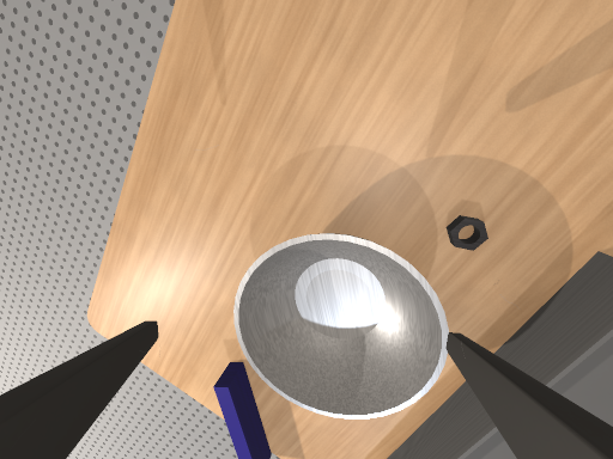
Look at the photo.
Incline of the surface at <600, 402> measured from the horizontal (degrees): 0°
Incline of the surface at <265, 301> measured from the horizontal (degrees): 56°
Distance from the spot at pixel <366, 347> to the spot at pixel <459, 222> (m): 0.095 meters
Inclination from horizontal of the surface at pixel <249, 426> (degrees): 90°
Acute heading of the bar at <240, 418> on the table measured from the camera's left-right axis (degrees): 78°
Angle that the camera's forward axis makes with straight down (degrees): 20°
